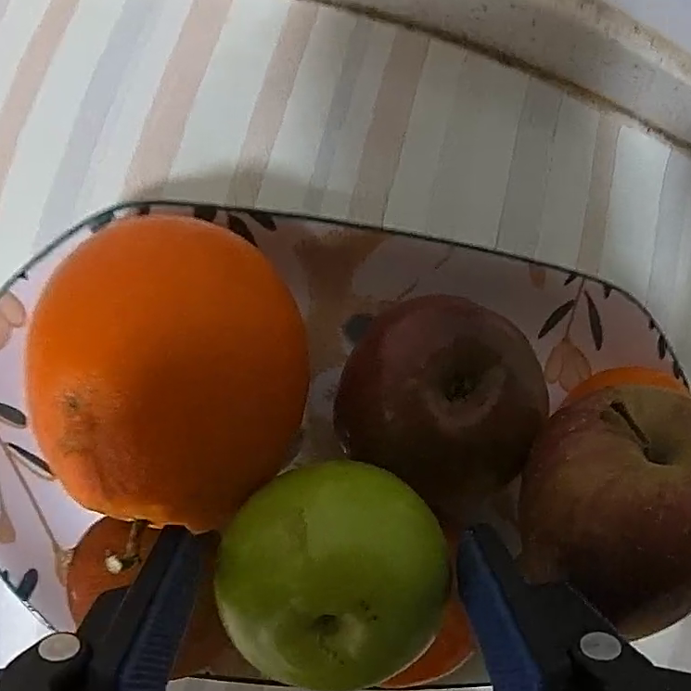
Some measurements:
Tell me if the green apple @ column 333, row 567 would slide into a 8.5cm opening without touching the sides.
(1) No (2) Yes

(2)

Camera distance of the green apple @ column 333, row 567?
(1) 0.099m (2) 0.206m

(1)

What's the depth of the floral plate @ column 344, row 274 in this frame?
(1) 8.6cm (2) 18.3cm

(2)

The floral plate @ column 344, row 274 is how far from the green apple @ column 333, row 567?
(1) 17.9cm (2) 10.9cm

(2)

